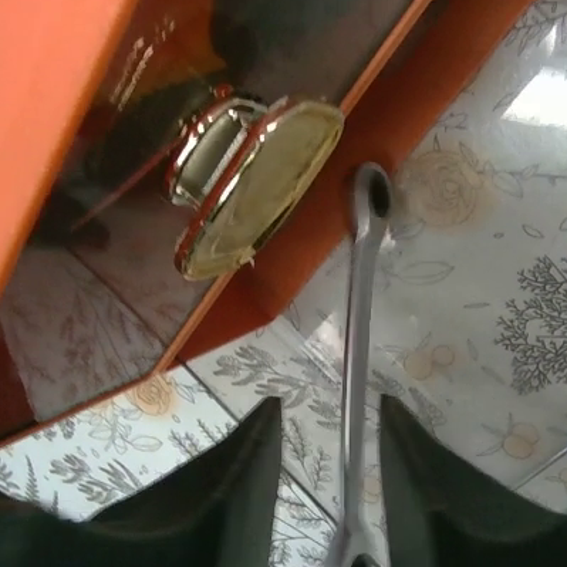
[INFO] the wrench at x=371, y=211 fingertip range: 0.08 meters
